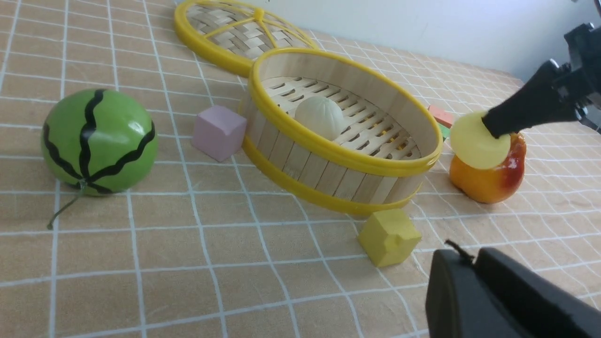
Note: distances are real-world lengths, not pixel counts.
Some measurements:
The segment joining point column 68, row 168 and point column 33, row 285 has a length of 7.5 centimetres.
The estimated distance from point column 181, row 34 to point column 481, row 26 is 71.5 centimetres.
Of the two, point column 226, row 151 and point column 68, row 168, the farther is point column 226, row 151.
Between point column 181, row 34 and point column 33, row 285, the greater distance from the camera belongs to point column 181, row 34.
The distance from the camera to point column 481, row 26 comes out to 96.8 centimetres.
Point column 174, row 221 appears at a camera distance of 32.4 centimetres.
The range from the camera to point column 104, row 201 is 31.6 centimetres.
